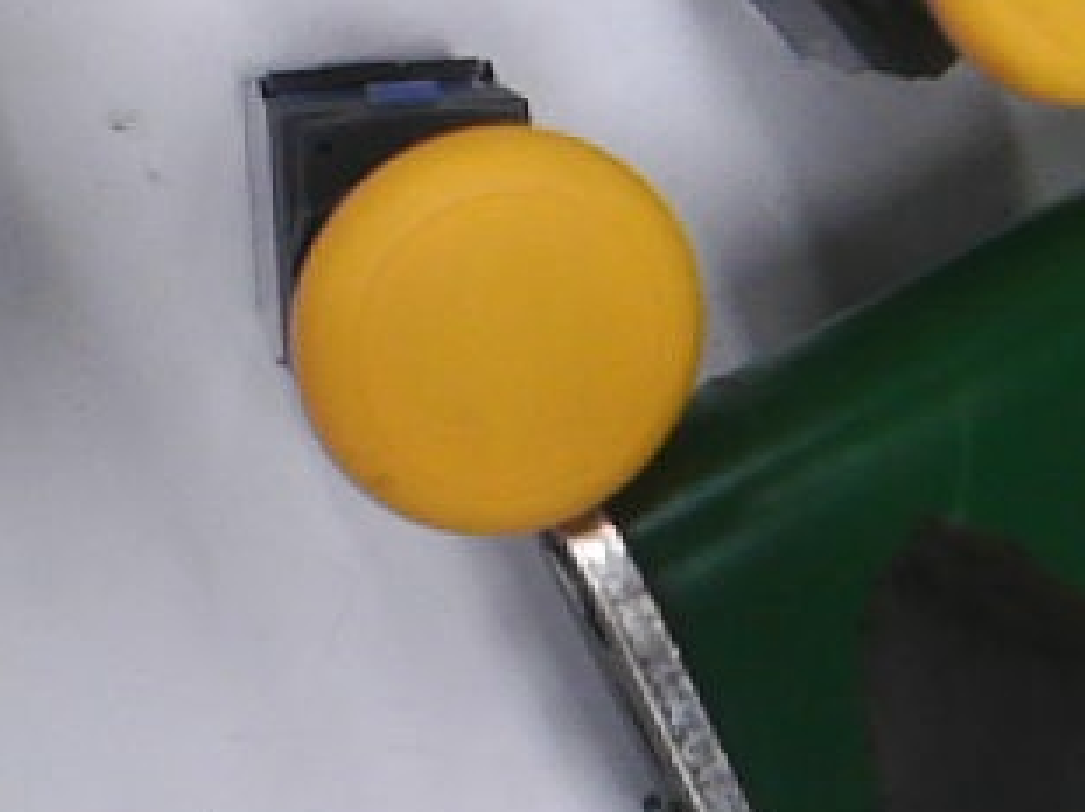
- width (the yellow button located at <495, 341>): 3.8 cm
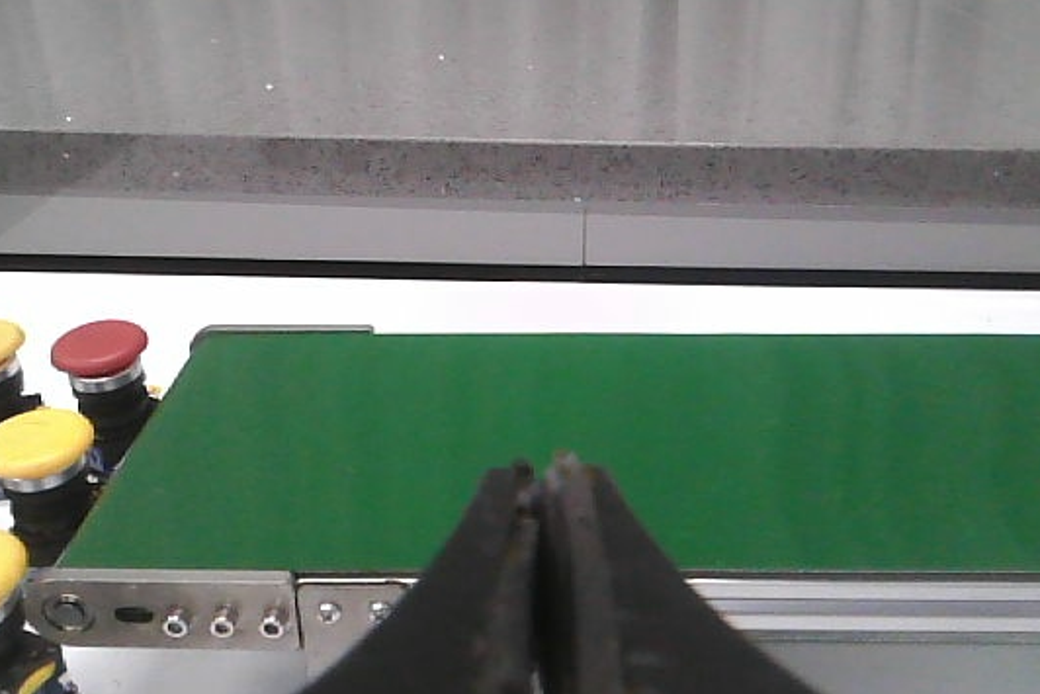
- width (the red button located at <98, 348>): 3.5 cm
